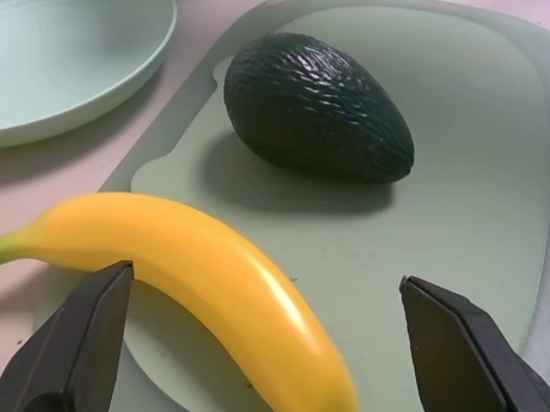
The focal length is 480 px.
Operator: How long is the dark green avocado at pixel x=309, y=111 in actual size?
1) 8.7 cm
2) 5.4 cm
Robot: 1
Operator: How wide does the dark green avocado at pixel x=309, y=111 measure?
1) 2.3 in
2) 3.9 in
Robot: 1
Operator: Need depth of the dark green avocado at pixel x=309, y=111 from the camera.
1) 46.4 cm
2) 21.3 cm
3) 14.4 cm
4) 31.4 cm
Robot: 2
